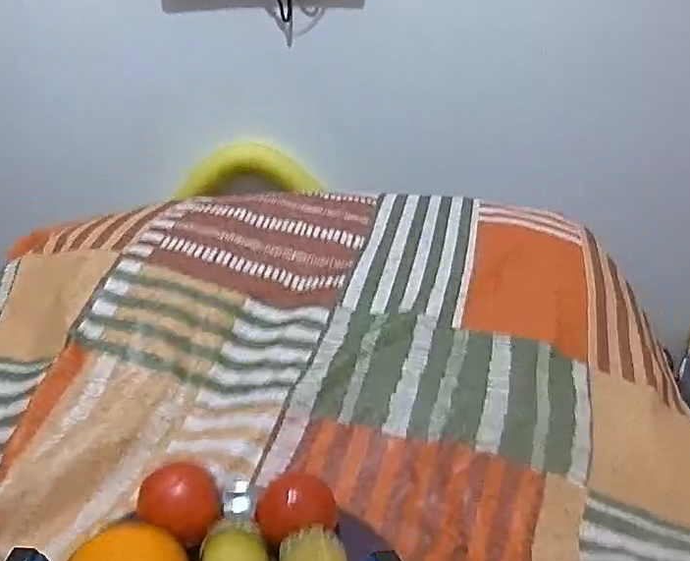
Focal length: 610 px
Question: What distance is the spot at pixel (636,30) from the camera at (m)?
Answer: 1.091 meters

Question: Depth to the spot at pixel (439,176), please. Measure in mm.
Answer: 1286 millimeters

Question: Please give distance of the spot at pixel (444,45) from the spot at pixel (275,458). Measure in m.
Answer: 1.018 meters

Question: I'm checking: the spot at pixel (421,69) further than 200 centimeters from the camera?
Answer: no

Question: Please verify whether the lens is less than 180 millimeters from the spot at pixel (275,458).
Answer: no

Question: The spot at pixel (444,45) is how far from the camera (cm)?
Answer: 116.5 centimeters

